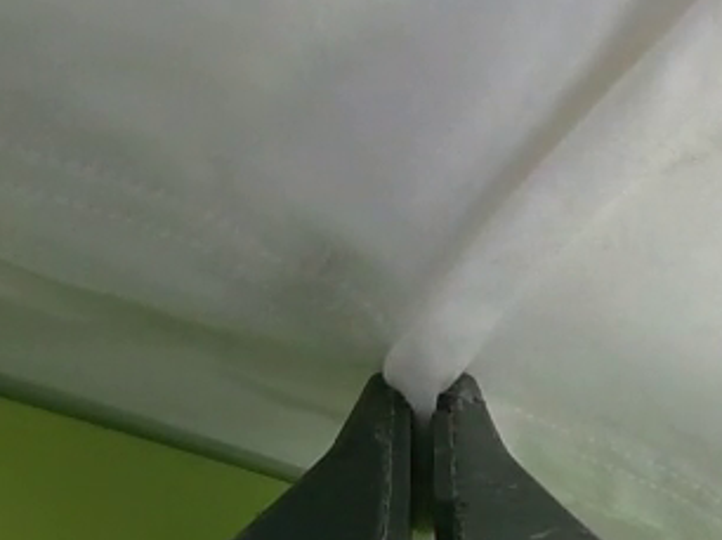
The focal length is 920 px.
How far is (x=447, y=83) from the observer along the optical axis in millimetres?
118

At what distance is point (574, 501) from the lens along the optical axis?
7.16 inches

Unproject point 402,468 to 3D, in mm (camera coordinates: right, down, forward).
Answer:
(5, 22, 102)

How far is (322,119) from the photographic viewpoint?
124 mm

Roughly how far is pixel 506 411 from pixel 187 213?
0.231ft

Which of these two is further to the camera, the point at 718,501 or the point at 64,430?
the point at 718,501

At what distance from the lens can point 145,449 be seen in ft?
0.552

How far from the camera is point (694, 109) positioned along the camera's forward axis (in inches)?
4.53

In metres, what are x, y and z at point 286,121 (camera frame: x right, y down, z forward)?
(-0.010, -0.020, 0.125)

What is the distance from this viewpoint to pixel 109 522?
0.495 ft

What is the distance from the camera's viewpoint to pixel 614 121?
0.117 metres

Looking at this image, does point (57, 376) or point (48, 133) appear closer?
point (48, 133)

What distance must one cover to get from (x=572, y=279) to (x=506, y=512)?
0.208ft

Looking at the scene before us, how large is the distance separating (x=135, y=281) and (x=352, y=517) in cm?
7.3

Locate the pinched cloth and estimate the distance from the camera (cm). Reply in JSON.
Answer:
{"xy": [416, 357], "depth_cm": 14.9}

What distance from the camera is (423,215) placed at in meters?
0.133

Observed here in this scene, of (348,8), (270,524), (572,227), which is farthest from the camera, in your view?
(572,227)

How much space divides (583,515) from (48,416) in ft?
0.344
